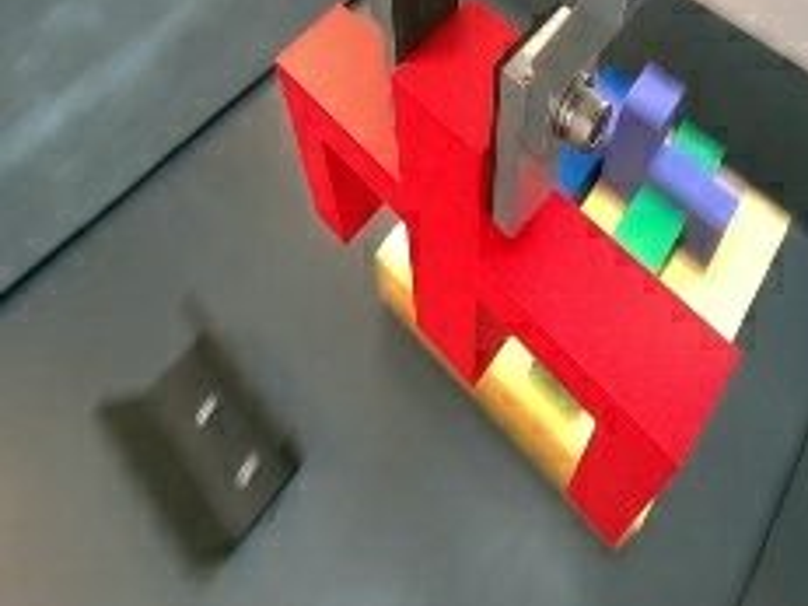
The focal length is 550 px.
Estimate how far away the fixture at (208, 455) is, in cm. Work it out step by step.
Actual size ≈ 11.8 cm
Endpoints: (154, 382), (256, 520)
Apparent size = √((256 − 154)² + (520 − 382)²) = 172 px
Distance from the camera = focal length × actual size ÷ apparent size = 550 × 11.8 ÷ 172 = 37.7 cm
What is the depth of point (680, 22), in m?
0.48
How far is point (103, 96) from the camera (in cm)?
48.8
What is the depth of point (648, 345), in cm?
13.7
